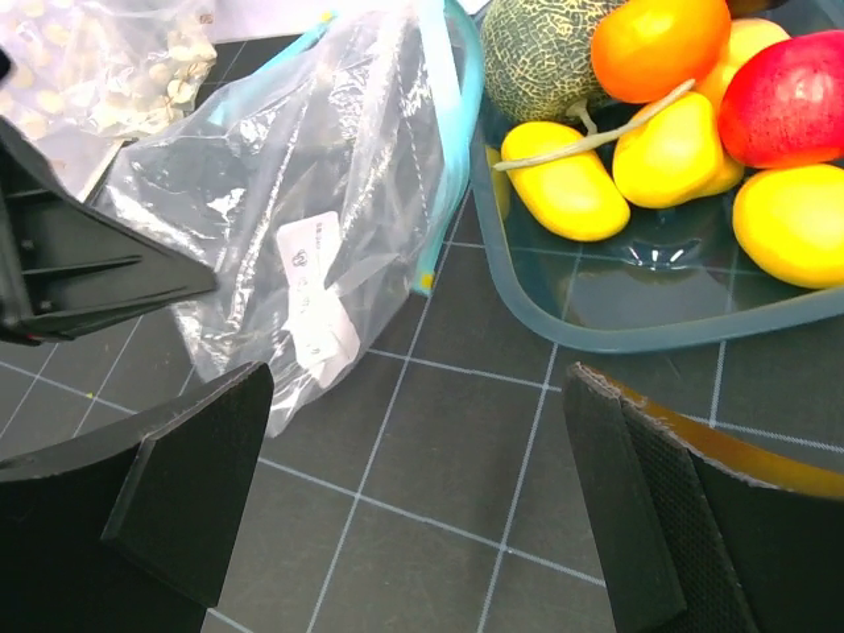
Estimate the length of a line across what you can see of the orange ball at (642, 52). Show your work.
Actual size ≈ 7.7 cm
Opposite edges: (591, 52), (722, 52)
Size in pixels = 722 - 591 = 131 px
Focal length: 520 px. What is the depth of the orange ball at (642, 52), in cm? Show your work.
Distance from the camera = focal length × actual size / size in pixels = 520 × 7.7 / 131 = 30.6 cm
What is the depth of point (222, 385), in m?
0.120
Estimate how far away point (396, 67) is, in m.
0.241
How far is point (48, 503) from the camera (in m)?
0.062
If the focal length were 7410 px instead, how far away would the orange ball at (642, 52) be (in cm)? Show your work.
Distance from the camera = focal length × actual size / size in pixels = 7410 × 7.7 / 131 = 435.5 cm
